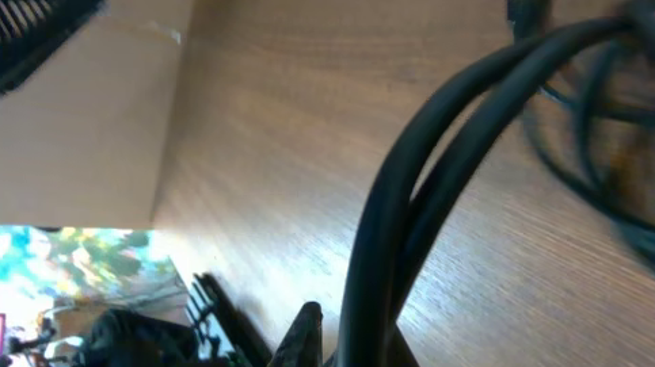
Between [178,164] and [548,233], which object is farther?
[178,164]

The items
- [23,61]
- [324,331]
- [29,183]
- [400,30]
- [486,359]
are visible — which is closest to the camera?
[23,61]

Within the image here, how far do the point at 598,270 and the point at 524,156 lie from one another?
7.5 centimetres

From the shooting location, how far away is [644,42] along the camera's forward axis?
0.207 metres

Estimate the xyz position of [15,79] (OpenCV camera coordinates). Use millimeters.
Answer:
(-173, -58, 249)

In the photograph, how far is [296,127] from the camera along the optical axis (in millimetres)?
482

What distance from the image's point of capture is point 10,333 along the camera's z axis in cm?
220.1

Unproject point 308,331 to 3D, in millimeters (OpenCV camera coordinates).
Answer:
(-3, 26, 80)

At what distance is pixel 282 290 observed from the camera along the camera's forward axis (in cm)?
47.3

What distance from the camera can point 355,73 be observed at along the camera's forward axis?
40.1 cm

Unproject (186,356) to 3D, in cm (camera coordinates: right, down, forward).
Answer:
(-17.9, 22.1, 57.4)

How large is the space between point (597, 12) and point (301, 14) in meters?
0.337

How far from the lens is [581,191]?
228 millimetres

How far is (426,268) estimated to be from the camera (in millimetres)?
312

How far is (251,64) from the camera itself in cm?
60.0

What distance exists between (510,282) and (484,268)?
0.019 meters

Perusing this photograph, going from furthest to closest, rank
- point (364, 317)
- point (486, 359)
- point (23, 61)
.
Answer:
point (486, 359), point (23, 61), point (364, 317)

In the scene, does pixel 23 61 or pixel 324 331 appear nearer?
pixel 23 61

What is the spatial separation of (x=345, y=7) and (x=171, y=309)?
269.1 centimetres

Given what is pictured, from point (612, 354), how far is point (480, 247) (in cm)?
9.0

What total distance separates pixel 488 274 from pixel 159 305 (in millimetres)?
2776

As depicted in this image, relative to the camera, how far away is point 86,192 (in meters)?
0.869

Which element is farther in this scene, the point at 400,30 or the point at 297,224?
the point at 297,224
